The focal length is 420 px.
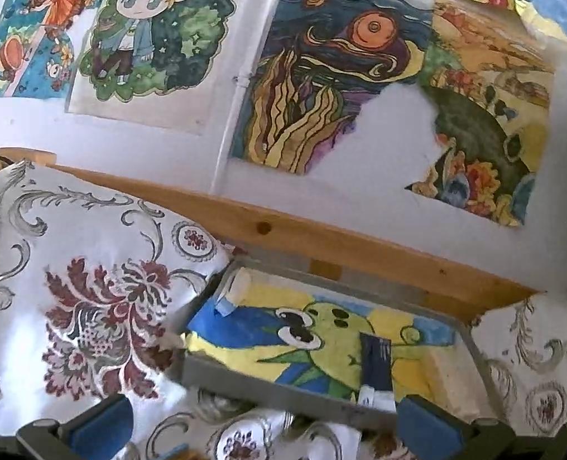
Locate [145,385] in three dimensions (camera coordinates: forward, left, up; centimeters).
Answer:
(36.7, 13.5, -14.9)

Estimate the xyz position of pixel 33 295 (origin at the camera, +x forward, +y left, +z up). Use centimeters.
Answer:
(33.4, 23.4, -5.4)

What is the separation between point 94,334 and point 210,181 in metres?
0.368

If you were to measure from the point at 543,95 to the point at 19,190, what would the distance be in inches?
33.92

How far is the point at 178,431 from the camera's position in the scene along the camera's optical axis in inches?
13.87

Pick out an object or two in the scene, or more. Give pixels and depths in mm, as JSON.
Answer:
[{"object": "knotty wood rail", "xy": [318, 240], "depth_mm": 626}]

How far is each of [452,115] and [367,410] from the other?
1.720 feet

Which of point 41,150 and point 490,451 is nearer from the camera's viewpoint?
point 490,451

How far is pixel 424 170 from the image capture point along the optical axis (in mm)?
675

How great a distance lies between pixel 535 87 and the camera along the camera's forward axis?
645mm

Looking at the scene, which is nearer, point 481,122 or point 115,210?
point 115,210

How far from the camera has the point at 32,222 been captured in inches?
15.69

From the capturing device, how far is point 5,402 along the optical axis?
24.3 centimetres

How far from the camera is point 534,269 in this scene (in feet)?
2.262

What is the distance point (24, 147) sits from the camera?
2.221 feet

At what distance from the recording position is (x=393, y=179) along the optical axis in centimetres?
67.9

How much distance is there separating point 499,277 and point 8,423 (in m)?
0.696

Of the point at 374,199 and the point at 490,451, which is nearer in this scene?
the point at 490,451
